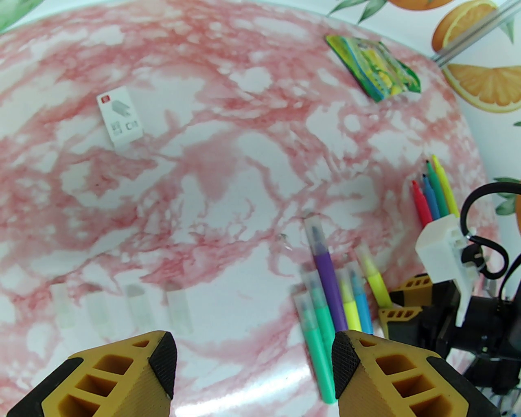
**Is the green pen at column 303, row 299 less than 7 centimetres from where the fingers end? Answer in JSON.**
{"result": false}

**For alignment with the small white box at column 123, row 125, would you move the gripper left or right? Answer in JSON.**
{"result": "left"}

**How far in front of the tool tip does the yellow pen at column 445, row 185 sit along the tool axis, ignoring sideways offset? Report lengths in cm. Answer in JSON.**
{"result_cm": 26.2}

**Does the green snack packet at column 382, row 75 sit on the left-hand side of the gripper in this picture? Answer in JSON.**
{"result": false}

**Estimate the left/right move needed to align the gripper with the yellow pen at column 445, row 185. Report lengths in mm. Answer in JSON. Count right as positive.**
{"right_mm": 327}

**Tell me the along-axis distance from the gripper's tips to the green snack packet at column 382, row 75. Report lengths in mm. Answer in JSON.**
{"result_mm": 324}

